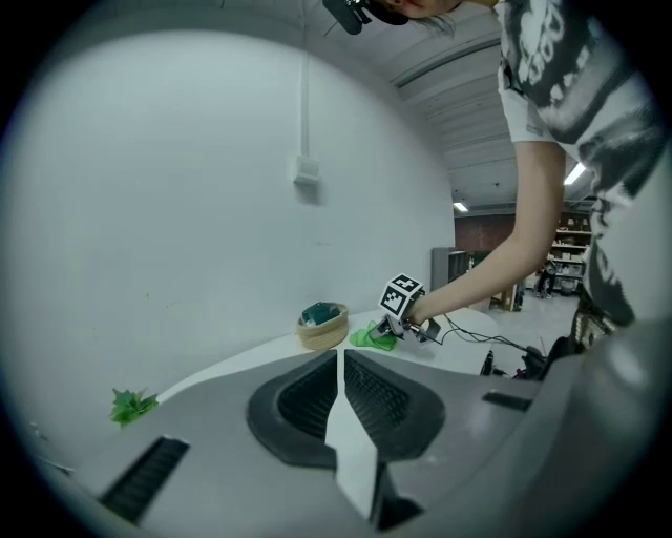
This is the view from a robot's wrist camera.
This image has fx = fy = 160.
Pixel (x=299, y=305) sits 55.9 centimeters from the camera.
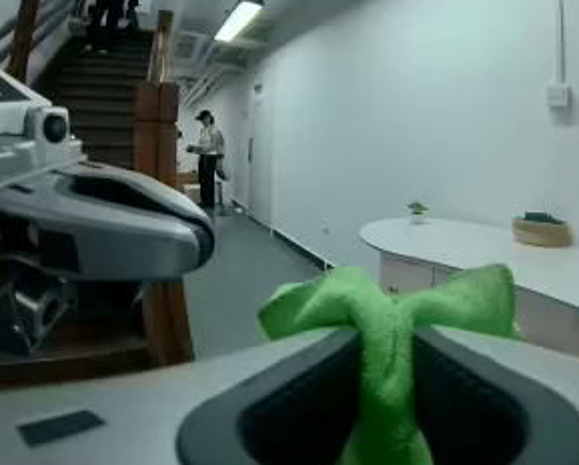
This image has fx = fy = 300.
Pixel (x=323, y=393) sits 8.7 centimeters from the camera.
